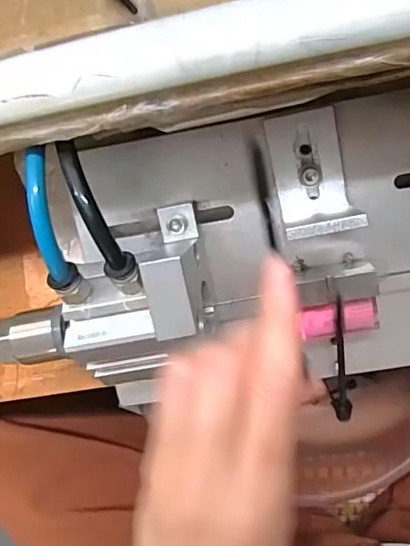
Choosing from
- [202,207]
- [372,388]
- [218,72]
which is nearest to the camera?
[218,72]

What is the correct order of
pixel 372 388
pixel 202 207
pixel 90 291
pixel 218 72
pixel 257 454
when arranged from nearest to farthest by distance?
1. pixel 257 454
2. pixel 218 72
3. pixel 90 291
4. pixel 202 207
5. pixel 372 388

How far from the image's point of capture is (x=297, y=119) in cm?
25.6

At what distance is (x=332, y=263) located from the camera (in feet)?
0.908

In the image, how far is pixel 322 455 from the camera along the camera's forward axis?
0.543 meters

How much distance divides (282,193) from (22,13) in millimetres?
148

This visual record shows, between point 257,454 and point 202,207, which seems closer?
point 257,454

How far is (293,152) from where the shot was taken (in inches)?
10.26

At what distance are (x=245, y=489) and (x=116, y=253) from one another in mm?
115

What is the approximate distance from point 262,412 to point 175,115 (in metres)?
0.122

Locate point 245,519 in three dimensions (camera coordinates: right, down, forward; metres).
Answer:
(0.013, 0.077, 0.154)

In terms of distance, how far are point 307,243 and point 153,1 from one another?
14.7 cm

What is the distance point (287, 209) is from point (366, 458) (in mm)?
377

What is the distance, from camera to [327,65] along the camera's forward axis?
0.181 m

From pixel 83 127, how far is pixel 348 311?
0.160 metres

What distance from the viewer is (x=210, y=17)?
0.586ft

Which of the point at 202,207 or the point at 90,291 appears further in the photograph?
the point at 202,207

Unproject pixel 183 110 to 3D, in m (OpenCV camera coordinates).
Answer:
(-0.008, -0.066, 0.197)

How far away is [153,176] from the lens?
295 millimetres

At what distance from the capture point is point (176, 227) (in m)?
0.267

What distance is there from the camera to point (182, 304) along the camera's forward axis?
221 mm

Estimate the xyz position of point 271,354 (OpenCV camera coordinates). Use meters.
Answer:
(0.023, 0.027, 0.161)

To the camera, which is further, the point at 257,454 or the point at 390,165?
the point at 390,165
